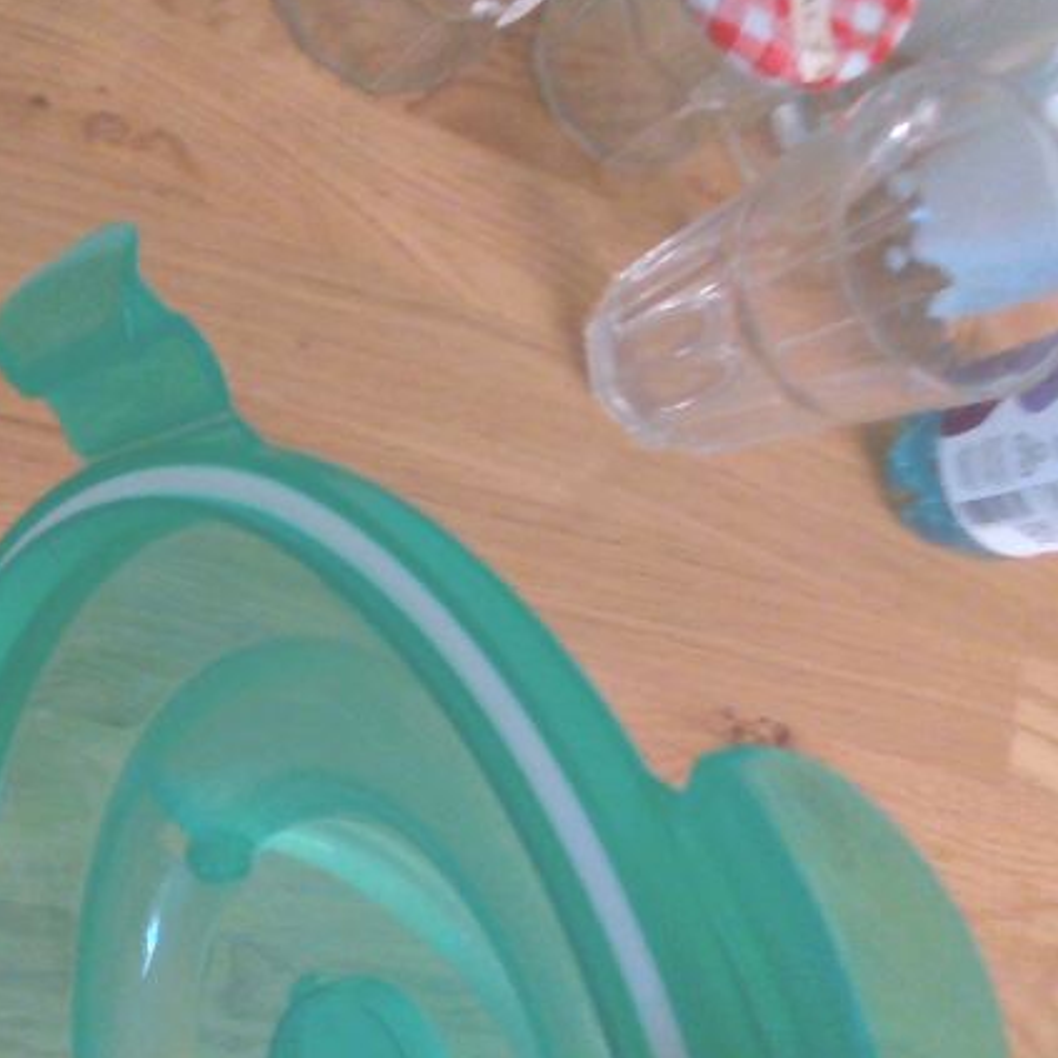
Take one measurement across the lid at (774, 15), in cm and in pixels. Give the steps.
Actual size ~ 6.0 cm
Edge pixels: (694, 15), (914, 15)
Size in the image = 914 - 694 = 220 px
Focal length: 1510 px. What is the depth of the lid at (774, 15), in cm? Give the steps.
Distance from the camera = focal length * actual size / size in the image = 1510 * 6.0 / 220 = 41.2 cm
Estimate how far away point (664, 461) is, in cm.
49.1
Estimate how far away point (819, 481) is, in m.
0.517
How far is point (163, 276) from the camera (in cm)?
42.5
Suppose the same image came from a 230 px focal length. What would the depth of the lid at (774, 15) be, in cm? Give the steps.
Distance from the camera = focal length * actual size / size in the image = 230 * 6.0 / 220 = 6.3 cm
